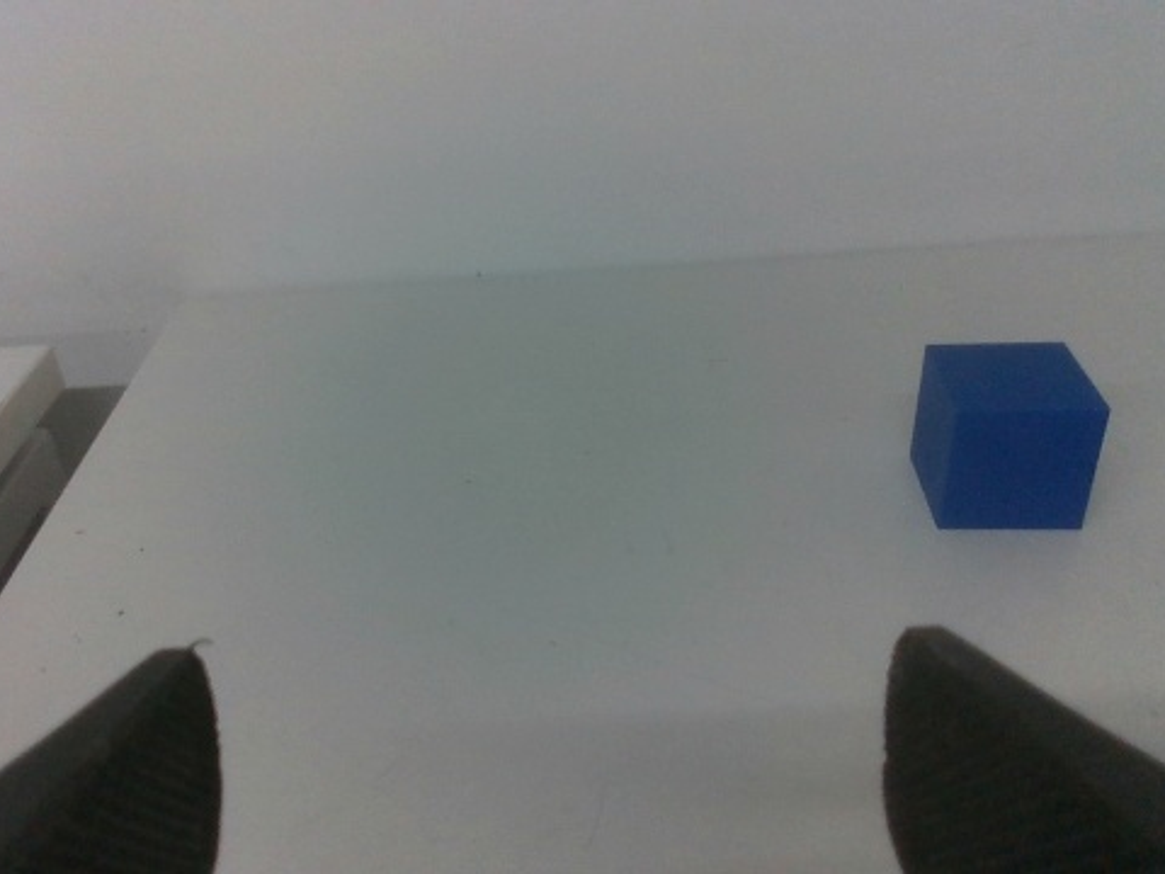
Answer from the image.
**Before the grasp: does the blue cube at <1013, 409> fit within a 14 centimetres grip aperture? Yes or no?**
yes

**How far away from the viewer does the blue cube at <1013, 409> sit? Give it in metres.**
About 0.382 metres from the camera.

